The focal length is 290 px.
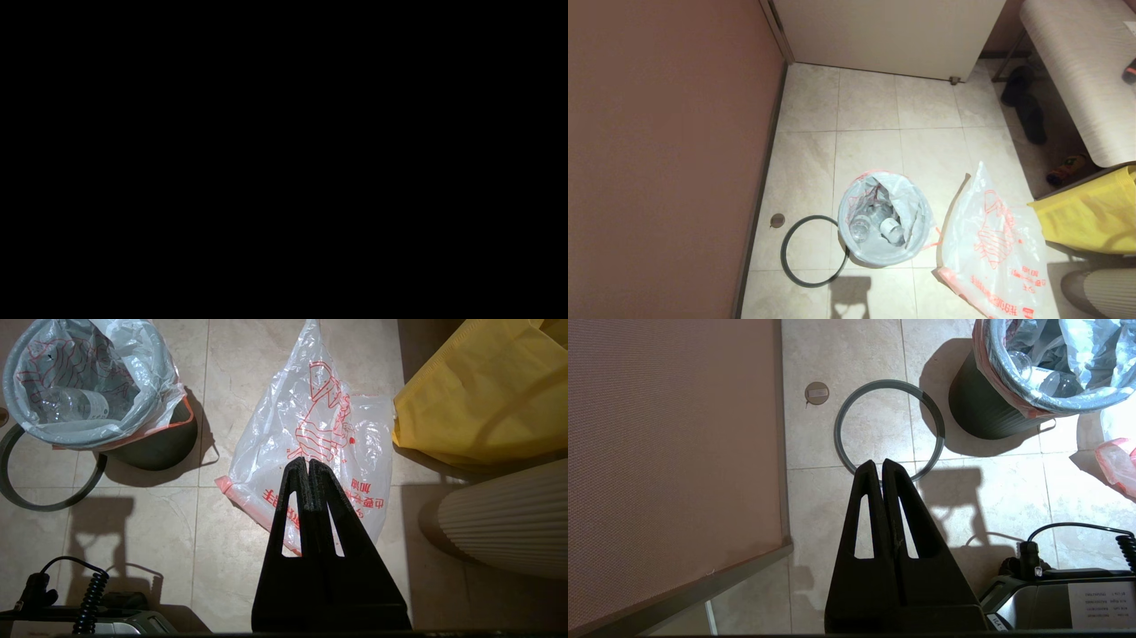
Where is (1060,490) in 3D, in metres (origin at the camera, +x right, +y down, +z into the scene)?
(0.487, 0.028, 0.687)

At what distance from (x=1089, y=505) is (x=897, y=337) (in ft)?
2.01

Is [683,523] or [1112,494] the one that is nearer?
[683,523]

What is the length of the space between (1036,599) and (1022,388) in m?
0.31

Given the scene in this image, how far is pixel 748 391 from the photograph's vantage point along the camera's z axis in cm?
47.7

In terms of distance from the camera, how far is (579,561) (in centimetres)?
19.7

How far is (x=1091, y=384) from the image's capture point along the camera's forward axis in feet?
1.59

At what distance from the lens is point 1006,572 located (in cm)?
59.2

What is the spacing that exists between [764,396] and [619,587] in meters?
0.41

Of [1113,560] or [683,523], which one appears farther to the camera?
[1113,560]

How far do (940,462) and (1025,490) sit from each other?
0.685 feet

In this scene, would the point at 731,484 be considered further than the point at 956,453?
No

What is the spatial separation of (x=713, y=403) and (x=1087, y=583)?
0.56 m

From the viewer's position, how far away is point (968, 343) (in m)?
0.75

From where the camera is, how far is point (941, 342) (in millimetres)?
753

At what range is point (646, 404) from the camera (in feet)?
0.85

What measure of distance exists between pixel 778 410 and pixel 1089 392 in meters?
0.56

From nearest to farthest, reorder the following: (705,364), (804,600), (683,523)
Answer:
(683,523), (705,364), (804,600)

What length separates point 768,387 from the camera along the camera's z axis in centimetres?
59.5

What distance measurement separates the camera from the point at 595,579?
208 millimetres

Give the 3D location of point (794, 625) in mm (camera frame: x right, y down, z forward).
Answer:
(-128, 327, 648)

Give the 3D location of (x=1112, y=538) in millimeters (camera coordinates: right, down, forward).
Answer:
(598, 139, 672)

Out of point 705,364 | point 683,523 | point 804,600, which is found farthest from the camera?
point 804,600
